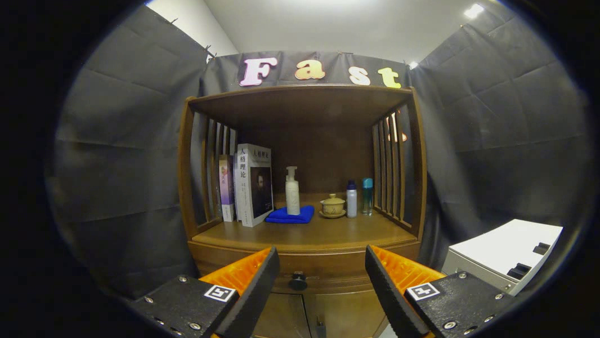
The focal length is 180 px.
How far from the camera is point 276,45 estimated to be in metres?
1.727

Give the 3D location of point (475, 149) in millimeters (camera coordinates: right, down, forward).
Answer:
(972, -136, 675)

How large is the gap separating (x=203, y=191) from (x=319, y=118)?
0.438m

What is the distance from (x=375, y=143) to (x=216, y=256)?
2.128 ft

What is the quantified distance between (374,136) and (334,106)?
258 millimetres

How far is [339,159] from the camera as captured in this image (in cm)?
69.0

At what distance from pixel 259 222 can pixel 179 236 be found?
70.8 centimetres

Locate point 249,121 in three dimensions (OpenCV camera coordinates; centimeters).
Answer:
(-17.4, -18.4, 59.3)

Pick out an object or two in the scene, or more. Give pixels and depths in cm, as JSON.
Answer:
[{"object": "drawer", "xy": [304, 271], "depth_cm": 31.4}]

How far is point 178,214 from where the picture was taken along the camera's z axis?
875mm

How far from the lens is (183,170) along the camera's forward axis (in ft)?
1.223

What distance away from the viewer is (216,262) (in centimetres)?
33.0

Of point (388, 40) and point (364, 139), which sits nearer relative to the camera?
point (364, 139)

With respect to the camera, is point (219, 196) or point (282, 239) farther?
point (219, 196)

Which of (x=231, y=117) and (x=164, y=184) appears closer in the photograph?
(x=231, y=117)

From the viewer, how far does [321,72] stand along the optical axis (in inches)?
51.33

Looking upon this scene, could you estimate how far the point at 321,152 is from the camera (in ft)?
2.288

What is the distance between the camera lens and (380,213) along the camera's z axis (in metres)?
0.563
